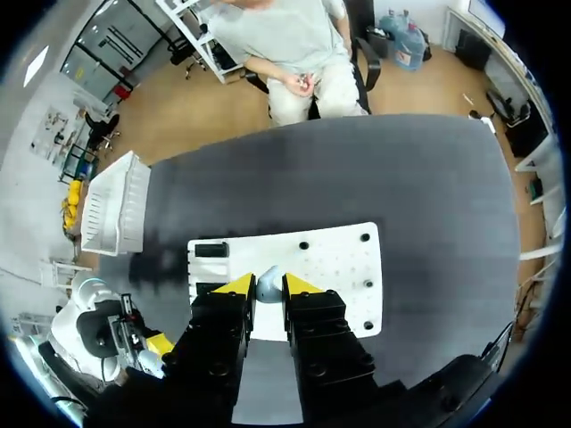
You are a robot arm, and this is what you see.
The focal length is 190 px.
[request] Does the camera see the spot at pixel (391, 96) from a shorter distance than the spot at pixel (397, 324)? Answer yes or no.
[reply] no
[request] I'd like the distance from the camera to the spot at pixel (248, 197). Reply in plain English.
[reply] Close to 0.297 meters.
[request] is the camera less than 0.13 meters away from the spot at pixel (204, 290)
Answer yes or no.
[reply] no
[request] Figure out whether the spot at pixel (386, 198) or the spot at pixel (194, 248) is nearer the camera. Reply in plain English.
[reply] That would be the spot at pixel (386, 198).
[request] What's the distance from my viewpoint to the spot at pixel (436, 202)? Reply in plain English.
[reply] The depth is 0.205 meters.
